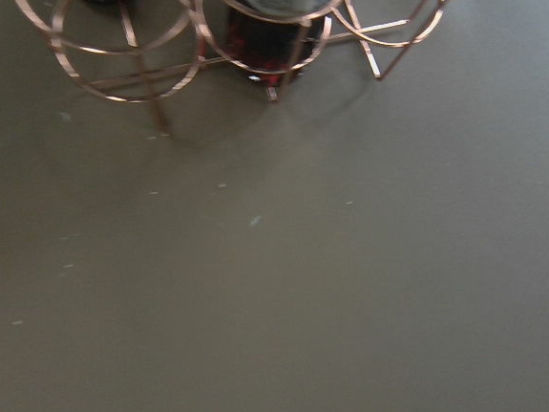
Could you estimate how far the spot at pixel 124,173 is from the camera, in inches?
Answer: 11.8 inches
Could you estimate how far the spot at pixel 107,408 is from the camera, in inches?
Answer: 10.8 inches
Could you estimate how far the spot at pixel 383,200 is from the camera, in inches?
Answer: 13.0 inches
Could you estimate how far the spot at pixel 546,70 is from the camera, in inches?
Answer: 14.9 inches
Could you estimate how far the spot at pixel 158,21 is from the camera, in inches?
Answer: 12.7 inches
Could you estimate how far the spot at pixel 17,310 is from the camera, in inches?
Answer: 10.8 inches
